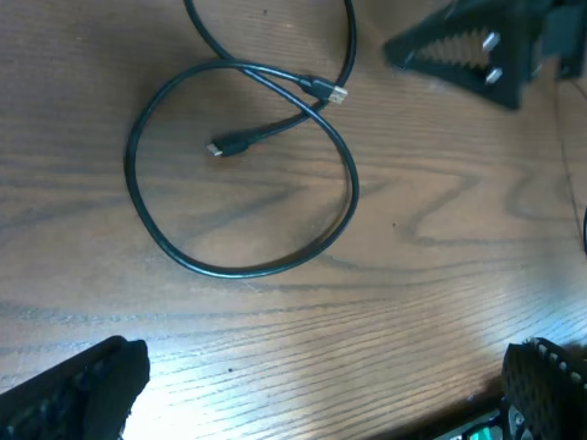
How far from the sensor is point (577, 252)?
16.89 inches

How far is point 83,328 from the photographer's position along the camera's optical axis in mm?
236

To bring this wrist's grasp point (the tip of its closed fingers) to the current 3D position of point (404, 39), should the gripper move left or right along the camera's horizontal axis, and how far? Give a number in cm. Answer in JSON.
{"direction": "right", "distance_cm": 5.2}

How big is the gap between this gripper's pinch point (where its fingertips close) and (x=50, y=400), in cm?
5.5

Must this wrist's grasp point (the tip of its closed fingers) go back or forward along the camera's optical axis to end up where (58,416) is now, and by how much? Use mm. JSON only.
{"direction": "back", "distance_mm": 27}

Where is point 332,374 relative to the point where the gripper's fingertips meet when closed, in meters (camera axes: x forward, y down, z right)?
(0.198, 0.081, 0.021)

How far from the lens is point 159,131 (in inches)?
10.36

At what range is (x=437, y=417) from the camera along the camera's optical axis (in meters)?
0.33

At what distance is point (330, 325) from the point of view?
29.6cm

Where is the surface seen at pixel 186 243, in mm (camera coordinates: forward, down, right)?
(262, 15, -68)

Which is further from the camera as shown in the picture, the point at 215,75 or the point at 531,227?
the point at 531,227

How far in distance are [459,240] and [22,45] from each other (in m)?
0.35

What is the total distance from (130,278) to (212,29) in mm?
177

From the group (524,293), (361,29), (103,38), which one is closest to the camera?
(103,38)

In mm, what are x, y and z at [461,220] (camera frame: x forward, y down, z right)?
(361, 1, 158)

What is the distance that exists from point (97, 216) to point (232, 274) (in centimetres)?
8.8

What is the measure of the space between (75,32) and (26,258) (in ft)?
0.45

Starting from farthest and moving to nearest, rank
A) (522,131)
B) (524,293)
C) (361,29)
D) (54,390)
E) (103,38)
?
(522,131) → (524,293) → (361,29) → (103,38) → (54,390)

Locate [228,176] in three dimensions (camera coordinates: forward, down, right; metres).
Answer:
(0.278, -0.030, -0.044)

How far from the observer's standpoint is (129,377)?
89 millimetres

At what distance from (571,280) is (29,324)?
19.51 inches

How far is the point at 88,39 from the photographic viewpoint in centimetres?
25.3

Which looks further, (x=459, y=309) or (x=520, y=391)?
(x=459, y=309)

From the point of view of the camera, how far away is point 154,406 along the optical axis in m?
0.24

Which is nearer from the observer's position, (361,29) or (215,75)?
(215,75)

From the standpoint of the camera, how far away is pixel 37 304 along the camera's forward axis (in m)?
0.23

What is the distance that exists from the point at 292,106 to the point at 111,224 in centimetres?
15.0
